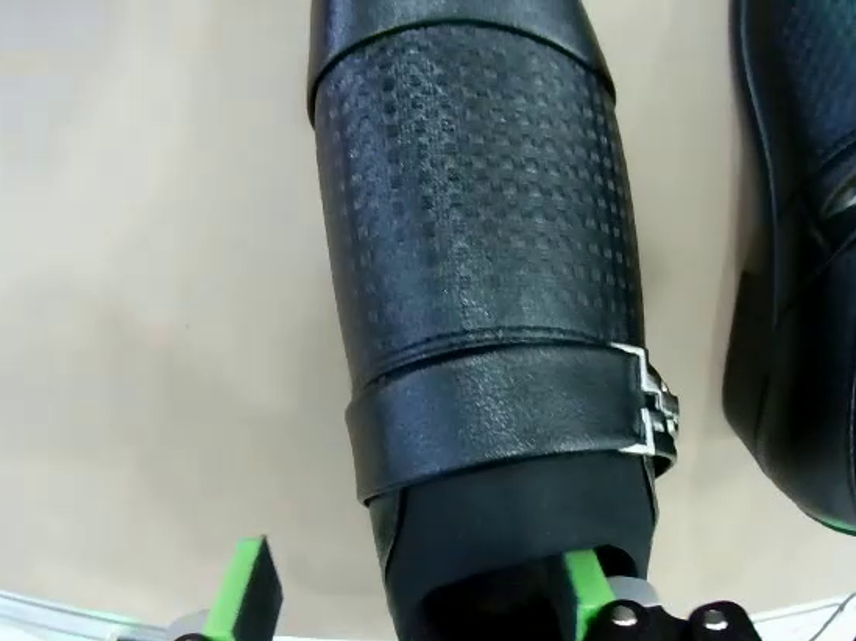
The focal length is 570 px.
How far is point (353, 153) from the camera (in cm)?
12.2
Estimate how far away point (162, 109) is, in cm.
15.4
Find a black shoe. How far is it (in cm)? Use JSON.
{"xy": [510, 417], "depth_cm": 10.8}
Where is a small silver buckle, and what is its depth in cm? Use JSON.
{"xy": [658, 414], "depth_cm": 11.9}
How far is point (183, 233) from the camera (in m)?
0.171
